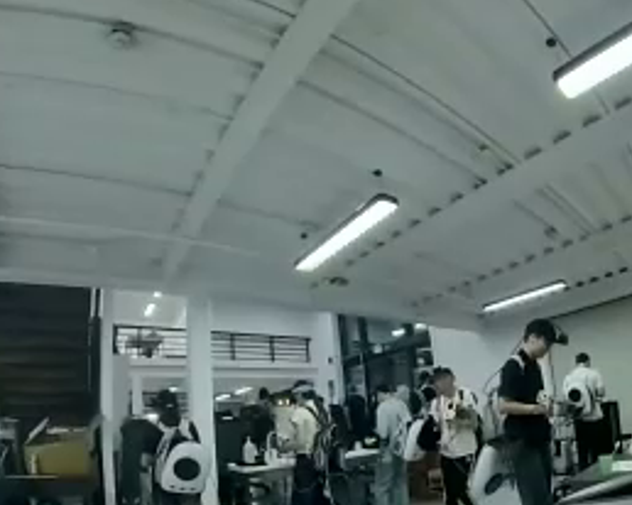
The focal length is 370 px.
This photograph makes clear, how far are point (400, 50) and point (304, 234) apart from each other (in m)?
2.057

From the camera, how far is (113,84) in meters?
1.936

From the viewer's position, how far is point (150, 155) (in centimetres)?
250.3

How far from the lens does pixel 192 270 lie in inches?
160.88

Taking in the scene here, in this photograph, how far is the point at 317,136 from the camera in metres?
2.545

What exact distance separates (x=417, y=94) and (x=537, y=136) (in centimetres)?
101.6

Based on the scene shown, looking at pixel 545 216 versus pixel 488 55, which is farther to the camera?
pixel 545 216

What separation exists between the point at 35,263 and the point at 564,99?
465.4 centimetres

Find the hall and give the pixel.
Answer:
(530, 435)

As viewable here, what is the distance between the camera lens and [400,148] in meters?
2.697

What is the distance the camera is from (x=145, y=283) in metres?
3.758

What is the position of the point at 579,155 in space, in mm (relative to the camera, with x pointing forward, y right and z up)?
(2647, 2012, 862)

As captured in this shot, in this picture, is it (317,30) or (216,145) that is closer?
(317,30)

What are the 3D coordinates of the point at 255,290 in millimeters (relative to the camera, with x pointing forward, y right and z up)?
(4411, -718, -437)

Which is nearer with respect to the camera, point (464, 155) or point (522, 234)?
point (464, 155)

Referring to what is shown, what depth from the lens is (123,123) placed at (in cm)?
220.2

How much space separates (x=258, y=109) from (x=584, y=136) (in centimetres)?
223.4

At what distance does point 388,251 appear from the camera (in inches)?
162.79
